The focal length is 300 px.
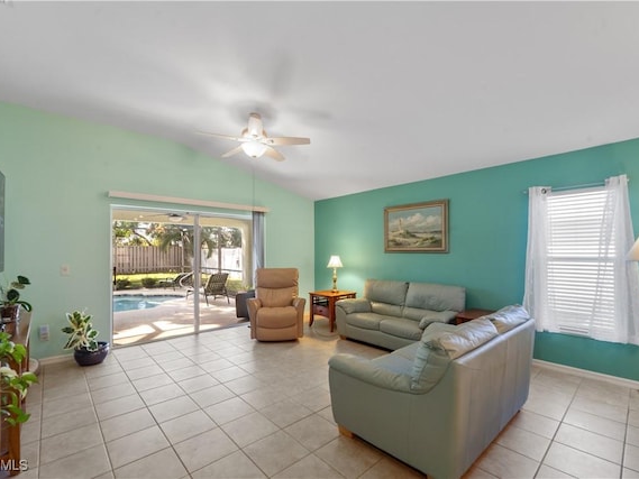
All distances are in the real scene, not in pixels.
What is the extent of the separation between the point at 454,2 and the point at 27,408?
4.43 metres

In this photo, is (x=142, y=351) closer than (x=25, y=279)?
No

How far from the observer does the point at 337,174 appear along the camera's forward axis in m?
4.89

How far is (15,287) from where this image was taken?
289cm

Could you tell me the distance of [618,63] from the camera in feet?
7.05

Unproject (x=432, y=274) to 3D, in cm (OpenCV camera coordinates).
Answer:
(170, 53, 456)

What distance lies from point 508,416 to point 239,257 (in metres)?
4.54

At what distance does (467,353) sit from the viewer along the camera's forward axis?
1741 millimetres

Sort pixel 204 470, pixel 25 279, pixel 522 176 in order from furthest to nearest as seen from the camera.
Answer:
pixel 522 176 → pixel 25 279 → pixel 204 470

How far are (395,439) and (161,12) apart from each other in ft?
10.5

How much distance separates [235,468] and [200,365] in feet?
6.15

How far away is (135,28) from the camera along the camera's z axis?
215cm

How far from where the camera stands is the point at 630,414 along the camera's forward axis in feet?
8.30

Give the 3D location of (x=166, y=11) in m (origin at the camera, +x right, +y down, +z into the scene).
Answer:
(-1.04, -1.54, 1.98)

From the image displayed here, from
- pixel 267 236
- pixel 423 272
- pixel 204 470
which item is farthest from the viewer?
pixel 267 236

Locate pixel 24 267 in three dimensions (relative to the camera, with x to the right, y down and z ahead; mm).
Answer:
(-3481, 332, 3395)

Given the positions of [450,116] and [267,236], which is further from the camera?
[267,236]

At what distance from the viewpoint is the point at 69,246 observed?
369 centimetres

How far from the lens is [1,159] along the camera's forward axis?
128 inches

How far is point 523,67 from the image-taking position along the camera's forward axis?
2.24 metres

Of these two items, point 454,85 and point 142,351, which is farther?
point 142,351

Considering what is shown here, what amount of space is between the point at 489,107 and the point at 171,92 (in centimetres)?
308

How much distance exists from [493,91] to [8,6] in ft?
12.0
